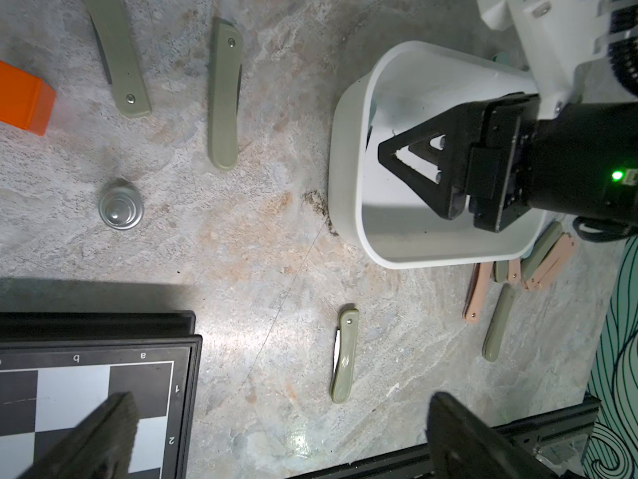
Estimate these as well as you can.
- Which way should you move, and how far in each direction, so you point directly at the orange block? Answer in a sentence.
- Move 5.8 inches left and 3.1 inches up.
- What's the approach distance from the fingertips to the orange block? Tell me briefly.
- 4.7 inches forward.
